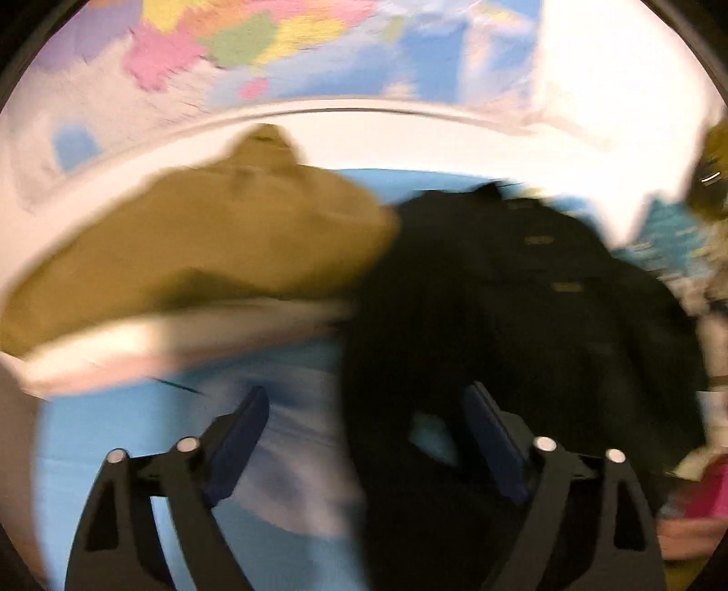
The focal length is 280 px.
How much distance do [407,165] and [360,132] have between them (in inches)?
3.47

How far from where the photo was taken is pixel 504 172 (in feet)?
1.30

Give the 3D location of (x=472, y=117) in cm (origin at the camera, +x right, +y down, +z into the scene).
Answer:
(15.7, -28.2, 31.5)

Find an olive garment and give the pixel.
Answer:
(204, 246)

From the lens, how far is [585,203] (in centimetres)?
44.9

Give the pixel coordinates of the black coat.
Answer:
(523,296)

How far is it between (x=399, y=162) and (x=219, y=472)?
0.41 metres

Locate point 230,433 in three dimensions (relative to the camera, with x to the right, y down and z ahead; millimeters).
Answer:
(-44, 40, 78)

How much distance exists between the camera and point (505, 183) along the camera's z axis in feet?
1.34

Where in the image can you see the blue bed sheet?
[72,439]

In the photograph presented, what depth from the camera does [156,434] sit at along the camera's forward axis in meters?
0.19

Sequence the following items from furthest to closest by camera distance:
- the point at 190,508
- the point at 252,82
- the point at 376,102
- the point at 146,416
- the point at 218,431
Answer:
1. the point at 376,102
2. the point at 252,82
3. the point at 146,416
4. the point at 218,431
5. the point at 190,508

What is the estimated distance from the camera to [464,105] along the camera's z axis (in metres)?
0.30

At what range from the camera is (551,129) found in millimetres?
328

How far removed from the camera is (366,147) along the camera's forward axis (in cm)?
33.8

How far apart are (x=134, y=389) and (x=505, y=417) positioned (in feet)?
0.98

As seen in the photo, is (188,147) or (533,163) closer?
(188,147)

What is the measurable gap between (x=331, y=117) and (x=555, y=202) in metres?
0.44

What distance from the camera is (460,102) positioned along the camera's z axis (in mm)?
297

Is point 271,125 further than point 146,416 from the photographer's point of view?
Yes
